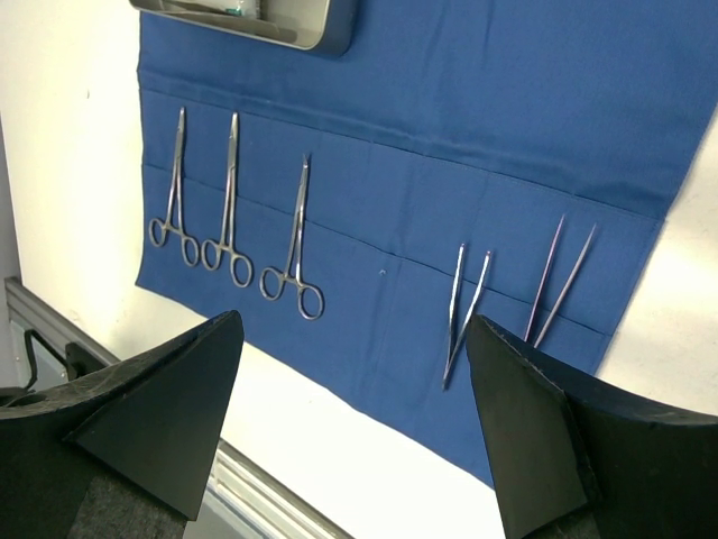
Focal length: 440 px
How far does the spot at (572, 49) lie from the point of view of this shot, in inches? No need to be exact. 8
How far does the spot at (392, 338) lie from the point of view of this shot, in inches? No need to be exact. 12
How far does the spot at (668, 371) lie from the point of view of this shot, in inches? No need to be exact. 9
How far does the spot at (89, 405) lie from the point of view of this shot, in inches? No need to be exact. 3
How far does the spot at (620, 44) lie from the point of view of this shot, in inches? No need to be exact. 8
